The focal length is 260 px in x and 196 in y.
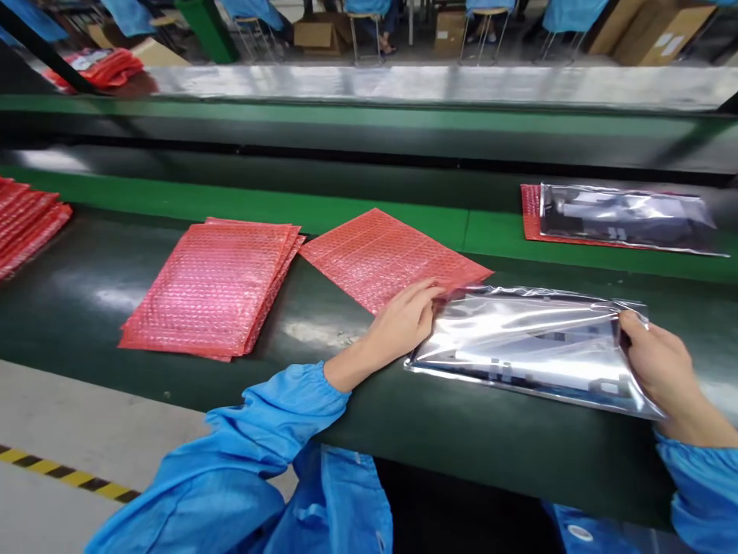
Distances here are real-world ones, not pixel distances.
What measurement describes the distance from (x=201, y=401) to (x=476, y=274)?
1.513 feet

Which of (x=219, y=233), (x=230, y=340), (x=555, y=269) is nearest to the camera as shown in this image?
(x=230, y=340)

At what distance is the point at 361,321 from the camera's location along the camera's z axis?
40.2 cm

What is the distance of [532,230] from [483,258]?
122mm

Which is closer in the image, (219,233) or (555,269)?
(555,269)

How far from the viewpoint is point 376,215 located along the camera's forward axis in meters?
0.492

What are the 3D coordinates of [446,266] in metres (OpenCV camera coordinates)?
(0.127, -0.022, 0.411)

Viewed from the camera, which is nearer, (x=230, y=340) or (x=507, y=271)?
(x=230, y=340)

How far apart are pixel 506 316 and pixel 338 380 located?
0.794ft

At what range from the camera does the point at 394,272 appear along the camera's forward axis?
1.387 feet

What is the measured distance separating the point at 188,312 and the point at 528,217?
607 millimetres

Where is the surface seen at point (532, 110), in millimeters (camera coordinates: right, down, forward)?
(445, -600, 661)

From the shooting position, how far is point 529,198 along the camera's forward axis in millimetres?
484

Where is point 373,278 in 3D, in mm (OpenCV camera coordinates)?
(8, 3, 422)

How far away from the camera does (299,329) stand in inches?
15.80

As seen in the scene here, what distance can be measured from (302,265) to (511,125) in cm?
77.3

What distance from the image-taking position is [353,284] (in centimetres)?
42.0

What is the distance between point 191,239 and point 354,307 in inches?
12.83

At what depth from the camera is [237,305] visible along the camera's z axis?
0.390 metres

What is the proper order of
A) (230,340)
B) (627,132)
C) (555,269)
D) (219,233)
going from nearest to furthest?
(230,340), (555,269), (219,233), (627,132)

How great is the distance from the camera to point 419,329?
1.084ft

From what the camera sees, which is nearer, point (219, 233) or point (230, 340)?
point (230, 340)

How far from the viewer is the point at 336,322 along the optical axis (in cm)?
40.4
